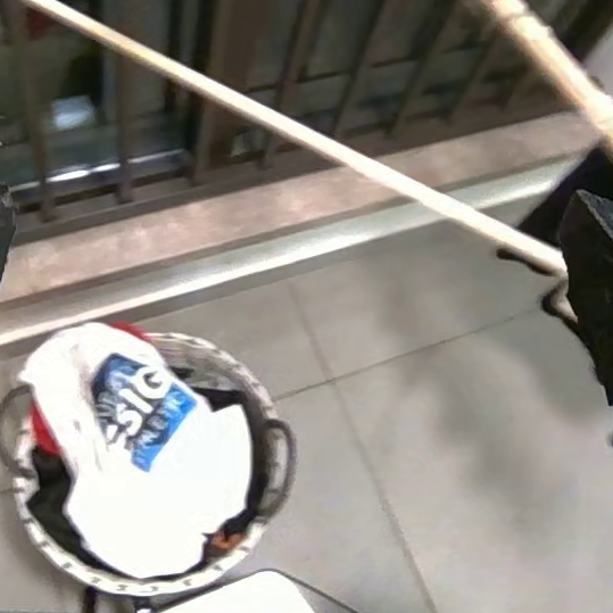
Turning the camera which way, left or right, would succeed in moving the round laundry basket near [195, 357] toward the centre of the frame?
left

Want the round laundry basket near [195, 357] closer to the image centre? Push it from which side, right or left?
left

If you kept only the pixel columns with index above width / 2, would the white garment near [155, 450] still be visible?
no

